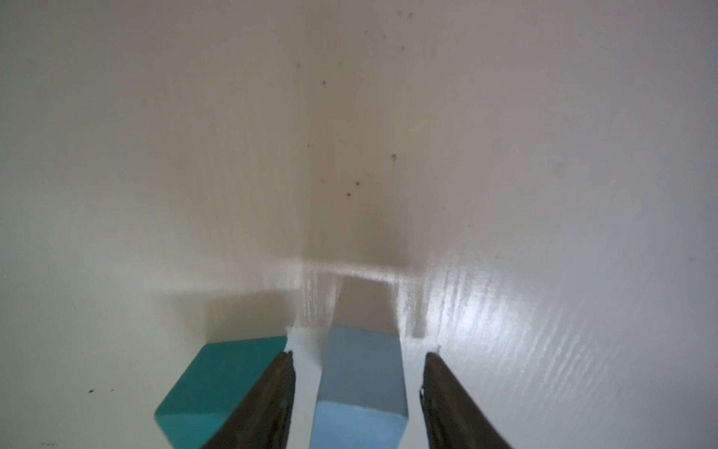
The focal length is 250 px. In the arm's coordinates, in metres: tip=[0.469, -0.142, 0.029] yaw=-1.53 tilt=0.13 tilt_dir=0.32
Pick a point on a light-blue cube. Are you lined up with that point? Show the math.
Light-blue cube: at (361, 381)
Going straight down, the gripper lands at: (358, 365)
Gap right in the image ≈ 0.001 m
Gap up in the image ≈ 0.006 m (measured in the arm's xy plane; from this camera angle, the point appears below the landing spot)
Image right, in the arm's axes = (cos(yaw), sin(yaw)) = (cos(-1.53), sin(-1.53)) = (0.041, -0.999)
Image up, in the arm's axes = (-sin(yaw), cos(yaw)) = (0.999, 0.041)
Move = gap right × image right + gap up × image up = 0.001 × (0.041, -0.999) + 0.006 × (0.999, 0.041) = (0.006, -0.001) m
Goal = tip + move = (0.469, -0.142) + (0.006, -0.001) = (0.475, -0.143) m
Distance to move = √(0.006² + (-0.001)²) = 0.006 m
Lined up (within 0.02 m)? 0.006 < 0.02, so yes
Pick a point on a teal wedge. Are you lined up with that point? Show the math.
Teal wedge: at (221, 381)
Going straight down, the gripper lands at: (358, 365)
Gap right in the image ≈ -0.052 m
Gap up in the image ≈ -0.005 m
Image right, in the arm's axes = (cos(yaw), sin(yaw)) = (cos(-1.53), sin(-1.53)) = (0.041, -0.999)
Image up, in the arm's axes = (-sin(yaw), cos(yaw)) = (0.999, 0.041)
Move = gap right × image right + gap up × image up = -0.052 × (0.041, -0.999) + (-0.005) × (0.999, 0.041) = (-0.007, 0.052) m
Goal = tip + move = (0.469, -0.142) + (-0.007, 0.052) = (0.462, -0.090) m
Distance to move = √((-0.007)² + 0.052²) = 0.052 m
Lined up (within 0.02 m)? 0.052 ≥ 0.02, so no
